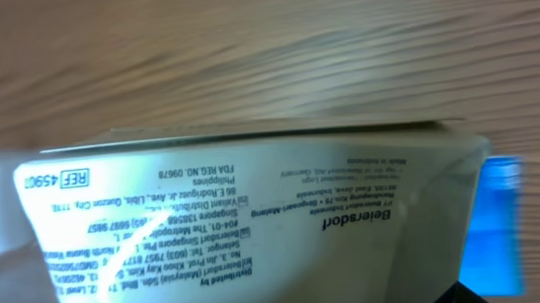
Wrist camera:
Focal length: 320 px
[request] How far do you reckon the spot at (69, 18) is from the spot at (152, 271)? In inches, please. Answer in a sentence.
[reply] From the spot at (69, 18) to the spot at (152, 271) it is 14.3 in.
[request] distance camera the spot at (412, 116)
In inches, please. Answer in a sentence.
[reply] The z-distance from the camera to the spot at (412, 116) is 10.6 in.
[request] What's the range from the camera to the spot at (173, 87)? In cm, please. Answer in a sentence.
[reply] From where the picture was taken, the spot at (173, 87) is about 31.3 cm away.
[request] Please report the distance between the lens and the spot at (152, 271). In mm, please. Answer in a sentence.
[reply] The distance between the lens and the spot at (152, 271) is 57 mm.
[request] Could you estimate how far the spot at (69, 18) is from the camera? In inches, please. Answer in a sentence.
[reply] From the viewpoint of this photo, the spot at (69, 18) is 12.9 in away.
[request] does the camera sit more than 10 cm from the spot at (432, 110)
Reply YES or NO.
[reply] YES.
